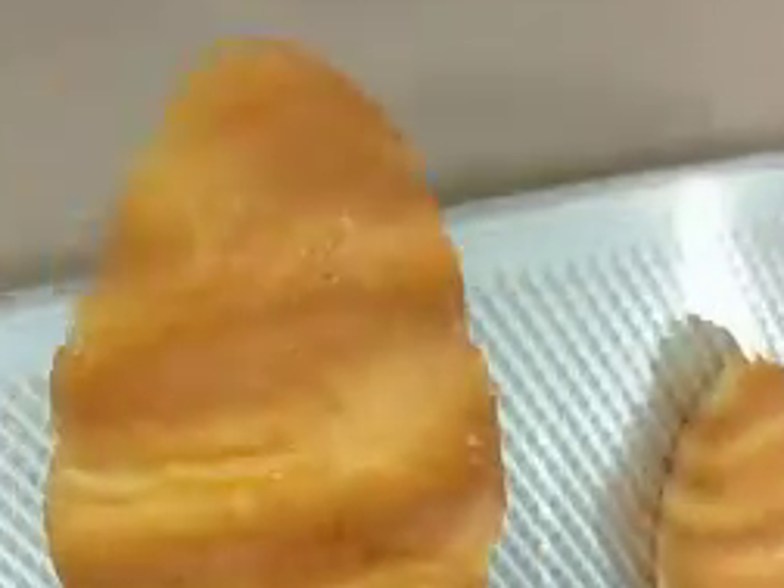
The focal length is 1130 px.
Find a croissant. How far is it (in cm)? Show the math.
Pixel: (266, 502)
Edge pixels: (49, 519), (496, 544)
Apparent span = √((496 − 49)² + (544 − 519)²) = 448 px
Physical span ≈ 4.7 cm
Depth = focal length × physical span / apparent span = 1130 × 4.7 / 448 = 11.9 cm
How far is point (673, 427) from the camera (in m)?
0.381
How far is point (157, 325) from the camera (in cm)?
11.1
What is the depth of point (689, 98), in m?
0.340
